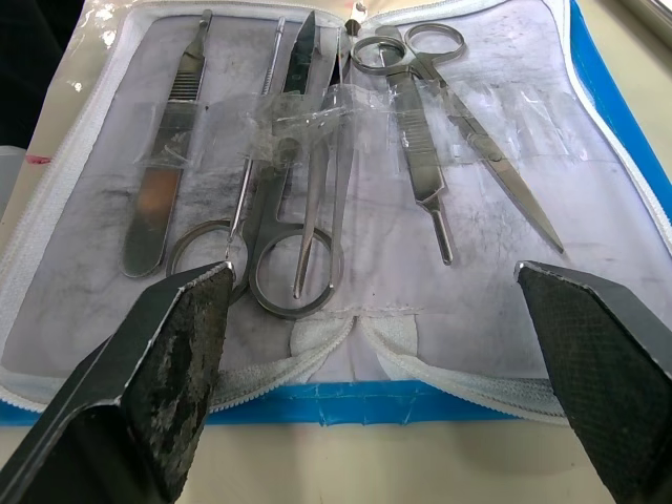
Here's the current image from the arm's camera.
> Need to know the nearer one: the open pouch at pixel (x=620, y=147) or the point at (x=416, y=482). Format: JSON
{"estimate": "point at (x=416, y=482)"}
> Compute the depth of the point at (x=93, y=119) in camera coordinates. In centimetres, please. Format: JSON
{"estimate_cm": 13.9}
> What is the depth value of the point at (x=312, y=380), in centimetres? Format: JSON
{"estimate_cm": 9.6}
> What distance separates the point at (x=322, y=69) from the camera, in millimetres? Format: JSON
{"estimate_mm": 153}
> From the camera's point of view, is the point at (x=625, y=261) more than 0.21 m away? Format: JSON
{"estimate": false}
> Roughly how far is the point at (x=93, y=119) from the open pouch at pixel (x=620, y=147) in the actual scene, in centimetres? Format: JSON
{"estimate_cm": 16.9}
